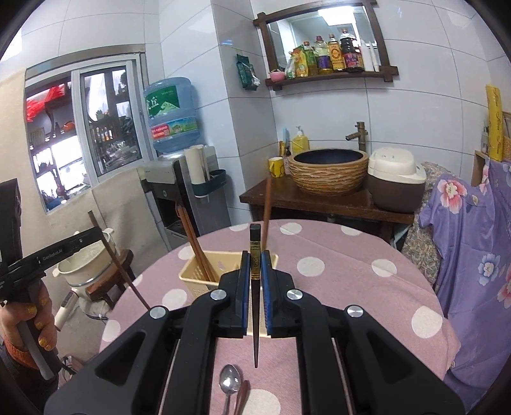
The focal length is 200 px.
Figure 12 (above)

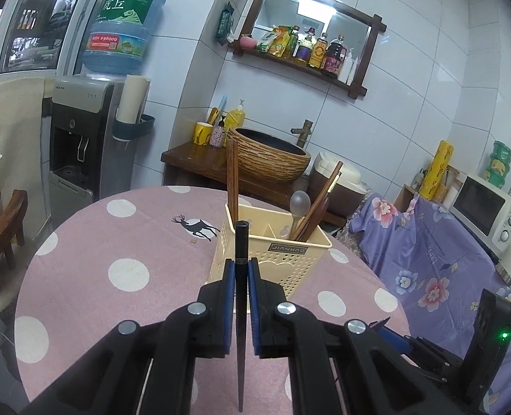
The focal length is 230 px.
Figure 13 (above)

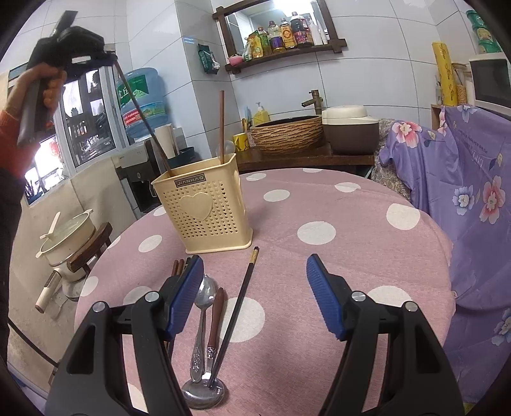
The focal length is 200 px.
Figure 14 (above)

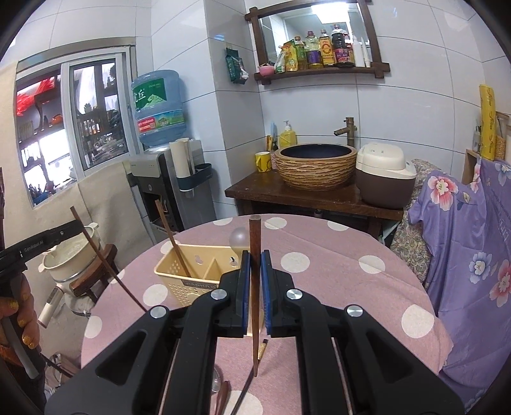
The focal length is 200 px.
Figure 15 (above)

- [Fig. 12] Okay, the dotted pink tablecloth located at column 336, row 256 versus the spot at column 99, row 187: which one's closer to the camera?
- I'd say the dotted pink tablecloth located at column 336, row 256.
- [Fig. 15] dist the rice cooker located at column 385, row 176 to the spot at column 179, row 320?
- Looks like 65.0 centimetres.
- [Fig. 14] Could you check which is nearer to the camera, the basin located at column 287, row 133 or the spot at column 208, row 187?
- The spot at column 208, row 187 is closest.
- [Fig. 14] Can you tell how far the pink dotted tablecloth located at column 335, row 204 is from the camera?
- Roughly 40.3 centimetres from the viewpoint.
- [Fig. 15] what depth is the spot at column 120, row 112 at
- It's about 86.2 centimetres away.
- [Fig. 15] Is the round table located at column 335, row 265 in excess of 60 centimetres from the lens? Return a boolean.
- false
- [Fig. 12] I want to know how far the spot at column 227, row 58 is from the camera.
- Around 77.0 centimetres.
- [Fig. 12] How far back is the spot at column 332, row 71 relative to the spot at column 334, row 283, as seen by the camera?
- By about 38.9 centimetres.
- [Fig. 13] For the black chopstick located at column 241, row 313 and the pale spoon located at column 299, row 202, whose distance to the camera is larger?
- The pale spoon, I'd say.
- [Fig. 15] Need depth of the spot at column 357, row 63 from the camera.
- About 66.8 centimetres.
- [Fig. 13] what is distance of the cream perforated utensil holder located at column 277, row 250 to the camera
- Depth: 27.2 centimetres.
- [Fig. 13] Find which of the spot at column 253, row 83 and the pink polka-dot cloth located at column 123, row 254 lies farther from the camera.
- The spot at column 253, row 83, by depth.
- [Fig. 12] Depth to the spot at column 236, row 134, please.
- Approximately 92.0 centimetres.
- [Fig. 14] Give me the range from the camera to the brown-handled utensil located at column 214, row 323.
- Estimated at 20.9 centimetres.
